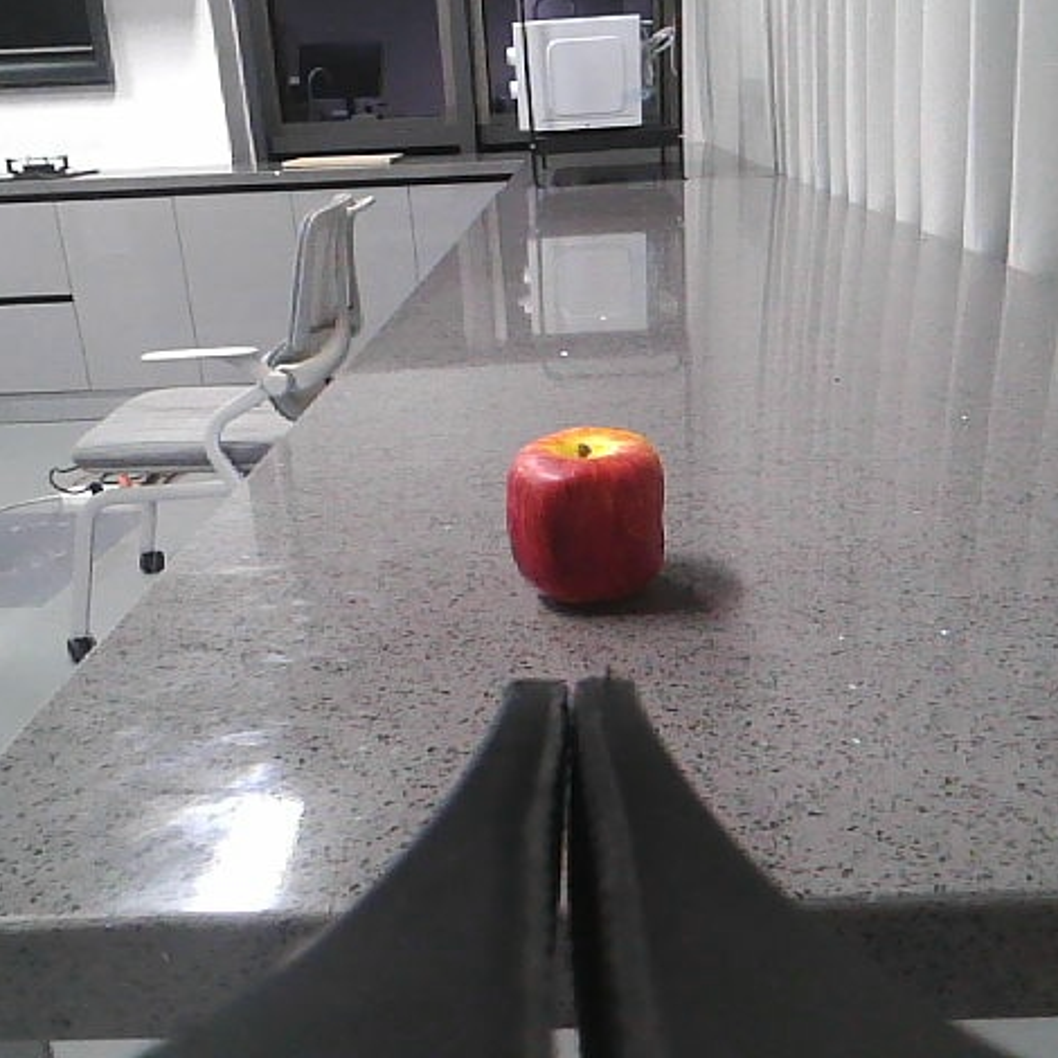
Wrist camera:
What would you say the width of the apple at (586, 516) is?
roughly 6.2 cm
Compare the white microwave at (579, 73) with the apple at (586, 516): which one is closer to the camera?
the apple
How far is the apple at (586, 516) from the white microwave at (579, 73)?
roughly 239.4 cm
